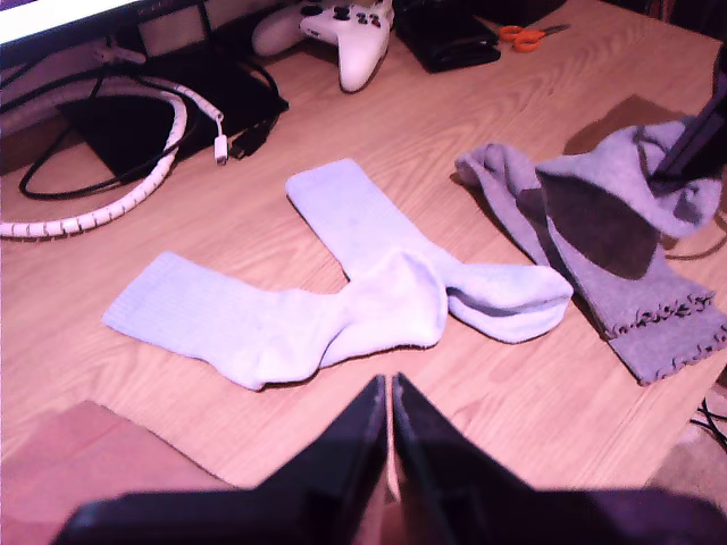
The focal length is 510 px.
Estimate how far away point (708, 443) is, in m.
1.098
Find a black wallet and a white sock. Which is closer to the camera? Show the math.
Black wallet: at (440, 31), depth ≈ 57.3 cm
White sock: at (514, 303), depth ≈ 32.9 cm
Comparison: 32.9 < 57.3
Closer to the camera: white sock
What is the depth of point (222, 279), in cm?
38.3
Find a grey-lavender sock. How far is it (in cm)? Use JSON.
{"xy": [586, 215], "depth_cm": 36.7}
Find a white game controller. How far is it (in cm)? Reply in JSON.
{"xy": [359, 28], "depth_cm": 54.2}
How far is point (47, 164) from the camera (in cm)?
47.9
